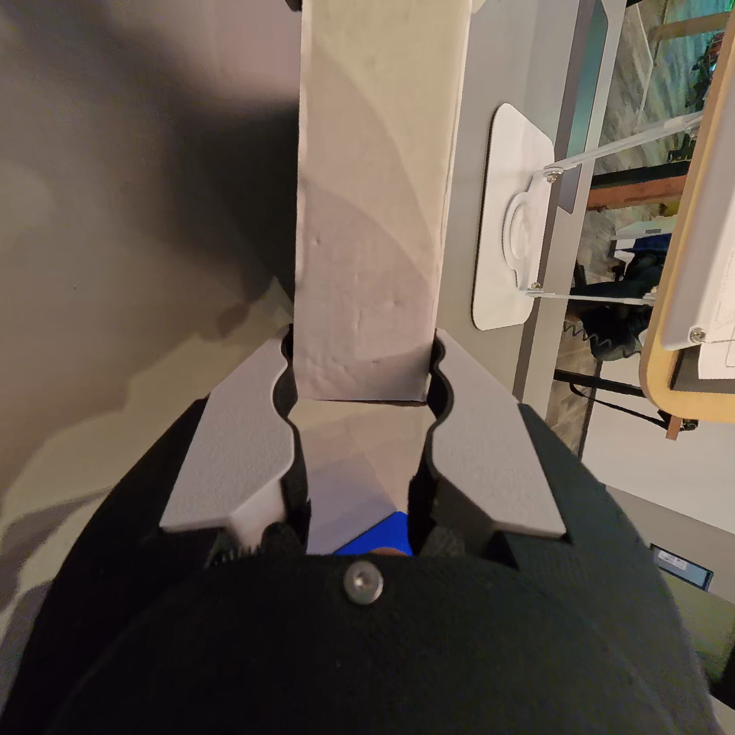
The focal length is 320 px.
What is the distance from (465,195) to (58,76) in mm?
288

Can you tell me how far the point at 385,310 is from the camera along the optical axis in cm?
11.4

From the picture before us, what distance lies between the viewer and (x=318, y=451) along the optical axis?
245 millimetres

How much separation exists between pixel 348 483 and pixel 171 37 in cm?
28.8

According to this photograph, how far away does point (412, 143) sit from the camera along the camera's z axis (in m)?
0.101

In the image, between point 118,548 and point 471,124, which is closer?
point 118,548

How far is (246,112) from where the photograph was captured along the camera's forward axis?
0.162 metres

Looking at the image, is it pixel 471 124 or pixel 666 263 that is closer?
pixel 666 263

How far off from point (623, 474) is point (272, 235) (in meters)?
5.157

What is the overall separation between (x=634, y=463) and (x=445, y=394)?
5063mm

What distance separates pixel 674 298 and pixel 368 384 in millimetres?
294

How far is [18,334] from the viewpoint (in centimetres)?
12.3

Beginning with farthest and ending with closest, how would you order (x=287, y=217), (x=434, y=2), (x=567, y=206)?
1. (x=567, y=206)
2. (x=287, y=217)
3. (x=434, y=2)

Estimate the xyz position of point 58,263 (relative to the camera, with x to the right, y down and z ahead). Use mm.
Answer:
(-125, -42, 126)

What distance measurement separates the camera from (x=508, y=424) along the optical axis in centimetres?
8.6

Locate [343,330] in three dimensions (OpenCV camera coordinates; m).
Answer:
(-0.009, -0.013, 0.114)

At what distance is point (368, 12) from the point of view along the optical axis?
0.306 feet

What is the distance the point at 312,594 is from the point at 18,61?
7.53 inches

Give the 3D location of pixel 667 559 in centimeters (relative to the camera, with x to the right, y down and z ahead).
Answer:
(211.2, 135.0, 234.9)

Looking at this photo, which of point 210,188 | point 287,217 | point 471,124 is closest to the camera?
point 210,188

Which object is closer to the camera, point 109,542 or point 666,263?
point 109,542

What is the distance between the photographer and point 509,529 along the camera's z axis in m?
0.062

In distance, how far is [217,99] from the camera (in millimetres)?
152
